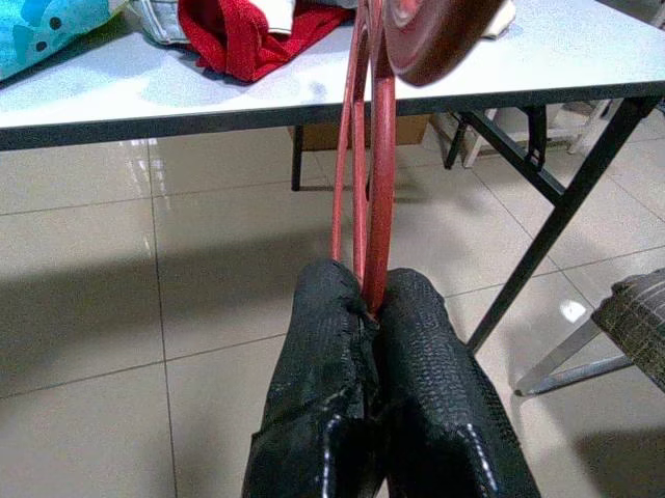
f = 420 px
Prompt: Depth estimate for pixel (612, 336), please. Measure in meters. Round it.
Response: 0.65m.

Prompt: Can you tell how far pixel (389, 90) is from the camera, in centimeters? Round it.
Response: 7cm.

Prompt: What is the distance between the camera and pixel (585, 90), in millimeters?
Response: 397mm.

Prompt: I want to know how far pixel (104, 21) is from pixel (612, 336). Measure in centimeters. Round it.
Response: 77cm.

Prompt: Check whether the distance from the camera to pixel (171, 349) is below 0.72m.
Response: Nope.

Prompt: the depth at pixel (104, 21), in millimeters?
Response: 321mm.

